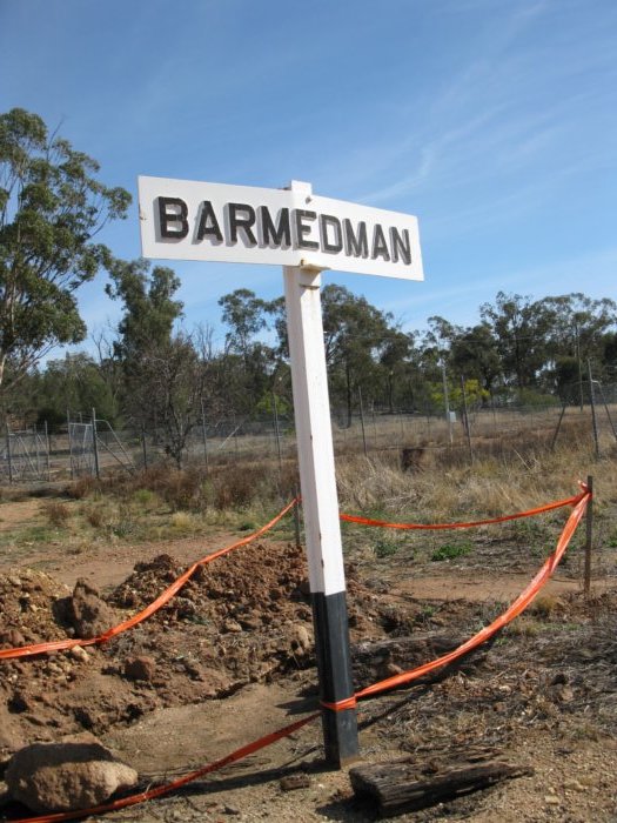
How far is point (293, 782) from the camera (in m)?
3.846
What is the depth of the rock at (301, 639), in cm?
612.9
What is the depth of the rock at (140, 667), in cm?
567.6
